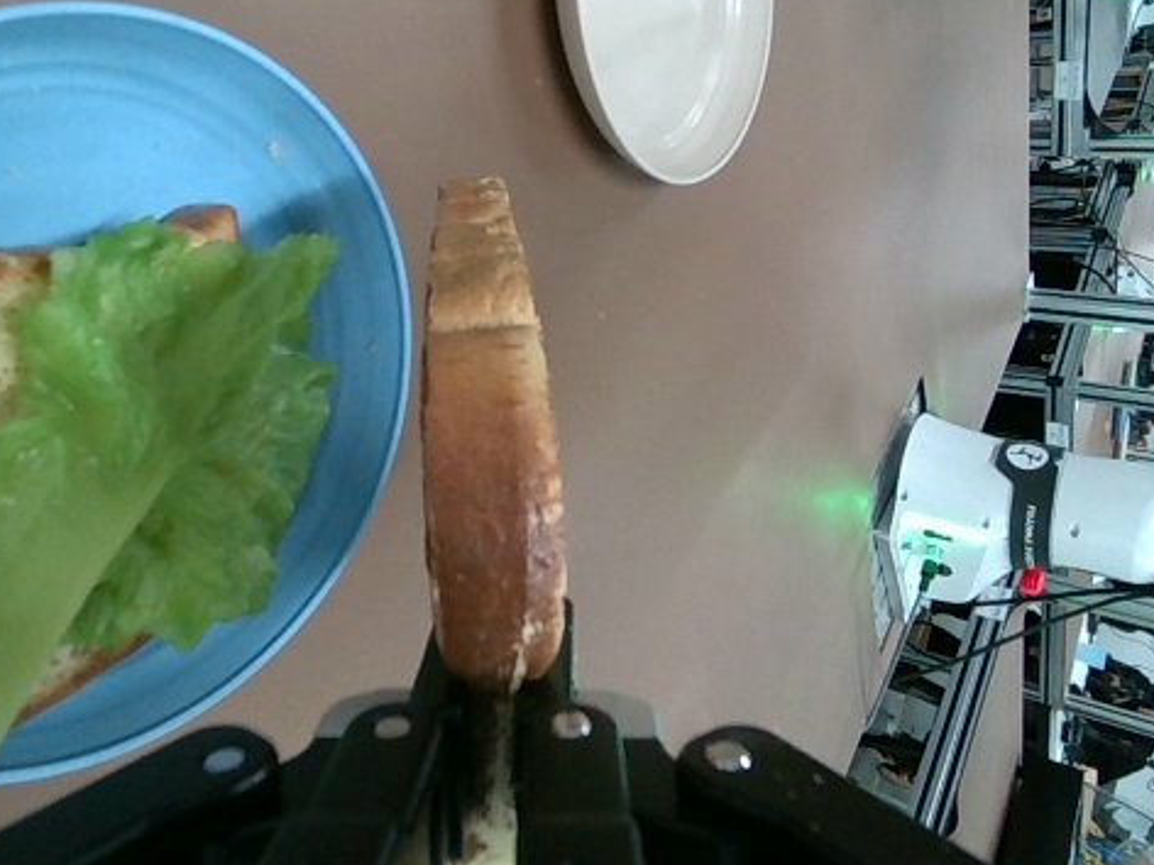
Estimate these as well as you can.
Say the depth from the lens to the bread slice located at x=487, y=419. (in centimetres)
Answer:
I'd say 12.3 centimetres.
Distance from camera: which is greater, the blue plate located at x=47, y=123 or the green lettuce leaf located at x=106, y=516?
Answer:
the blue plate
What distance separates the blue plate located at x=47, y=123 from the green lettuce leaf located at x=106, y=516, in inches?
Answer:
Just about 4.2 inches.
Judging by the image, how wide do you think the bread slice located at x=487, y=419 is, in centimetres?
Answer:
1.7 centimetres
